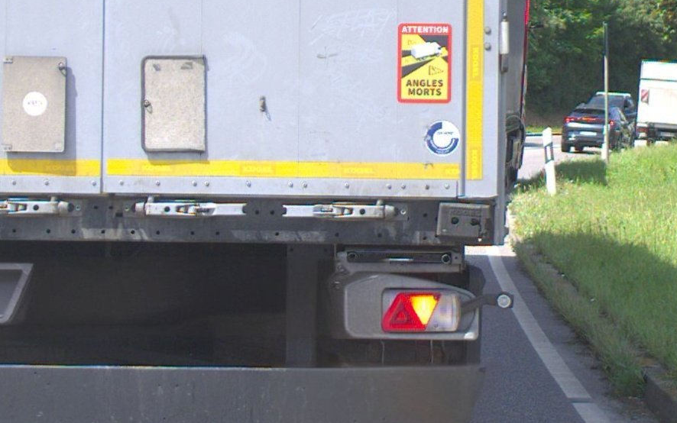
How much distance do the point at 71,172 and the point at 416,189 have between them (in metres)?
1.09

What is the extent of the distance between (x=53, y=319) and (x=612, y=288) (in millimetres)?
9592

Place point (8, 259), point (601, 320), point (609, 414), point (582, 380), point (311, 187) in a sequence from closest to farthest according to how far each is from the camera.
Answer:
point (311, 187)
point (8, 259)
point (609, 414)
point (582, 380)
point (601, 320)

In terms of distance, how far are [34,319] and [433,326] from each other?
128cm

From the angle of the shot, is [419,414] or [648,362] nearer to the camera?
[419,414]

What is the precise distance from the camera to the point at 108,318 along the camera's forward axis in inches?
332

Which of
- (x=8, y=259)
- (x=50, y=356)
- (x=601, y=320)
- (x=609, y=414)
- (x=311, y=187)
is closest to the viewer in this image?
(x=311, y=187)

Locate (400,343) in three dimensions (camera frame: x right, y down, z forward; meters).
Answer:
(0.20, 0.42, 8.39)

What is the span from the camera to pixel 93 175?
8246 mm

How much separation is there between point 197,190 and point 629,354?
5.50m

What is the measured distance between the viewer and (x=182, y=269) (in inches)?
545

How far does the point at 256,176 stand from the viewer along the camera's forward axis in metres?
8.22

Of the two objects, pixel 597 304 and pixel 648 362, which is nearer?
pixel 648 362

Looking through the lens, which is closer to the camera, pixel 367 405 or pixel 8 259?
pixel 367 405

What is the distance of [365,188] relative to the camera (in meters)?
8.22

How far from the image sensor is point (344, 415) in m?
8.37

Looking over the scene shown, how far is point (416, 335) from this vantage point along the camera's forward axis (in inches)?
330

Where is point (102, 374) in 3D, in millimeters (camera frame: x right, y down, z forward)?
(-864, 592, 9560)

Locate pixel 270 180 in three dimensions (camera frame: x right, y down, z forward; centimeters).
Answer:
(-21, -10, 823)

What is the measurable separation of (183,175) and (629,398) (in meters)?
5.46

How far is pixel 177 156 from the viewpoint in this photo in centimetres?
853

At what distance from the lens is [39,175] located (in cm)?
825

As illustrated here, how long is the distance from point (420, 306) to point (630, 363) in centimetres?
530
